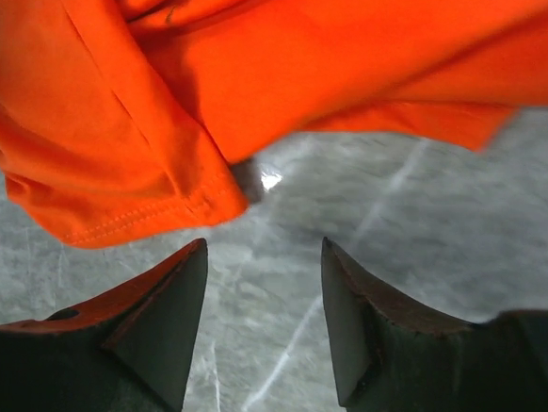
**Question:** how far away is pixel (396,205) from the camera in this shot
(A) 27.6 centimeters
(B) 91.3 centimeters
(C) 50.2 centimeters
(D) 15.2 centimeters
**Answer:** (D) 15.2 centimeters

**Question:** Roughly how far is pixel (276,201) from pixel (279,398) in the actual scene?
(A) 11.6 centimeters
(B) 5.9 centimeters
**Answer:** (A) 11.6 centimeters

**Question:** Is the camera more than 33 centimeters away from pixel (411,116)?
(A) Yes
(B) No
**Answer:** (B) No

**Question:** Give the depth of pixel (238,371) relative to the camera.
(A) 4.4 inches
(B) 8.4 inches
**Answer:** (B) 8.4 inches

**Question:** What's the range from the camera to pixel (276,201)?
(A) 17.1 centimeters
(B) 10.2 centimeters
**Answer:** (A) 17.1 centimeters

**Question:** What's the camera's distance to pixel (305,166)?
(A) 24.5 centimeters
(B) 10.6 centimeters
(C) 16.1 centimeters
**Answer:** (C) 16.1 centimeters

